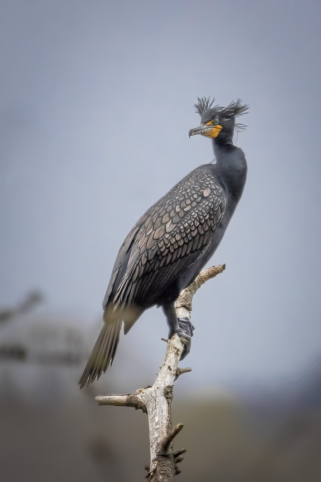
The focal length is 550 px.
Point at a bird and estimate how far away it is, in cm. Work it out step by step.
Position in the image: (175, 238)
Opposite edges: (83, 385), (247, 106)
Apparent span = sqrt((247 - 83)^2 + (385 - 106)^2) = 324 px
Actual span ≈ 68.0 cm
Distance from the camera = focal length * actual span / apparent span = 550 * 68.0 / 324 = 115.4 cm
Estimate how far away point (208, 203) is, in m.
1.15
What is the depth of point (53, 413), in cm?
89.4
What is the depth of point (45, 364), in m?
0.90
